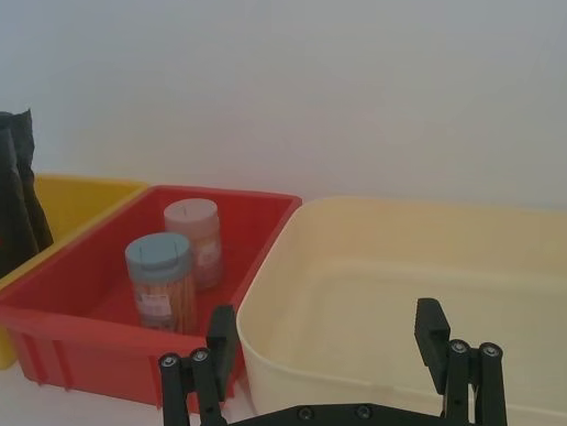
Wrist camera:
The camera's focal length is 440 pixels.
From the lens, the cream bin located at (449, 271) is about 17.7 inches away.
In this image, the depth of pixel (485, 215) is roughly 16.8 inches.
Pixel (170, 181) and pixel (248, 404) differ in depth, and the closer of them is pixel (248, 404).
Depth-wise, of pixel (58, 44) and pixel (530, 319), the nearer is pixel (530, 319).
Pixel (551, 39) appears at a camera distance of 16.6 inches.
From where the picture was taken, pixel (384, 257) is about 18.2 inches away.
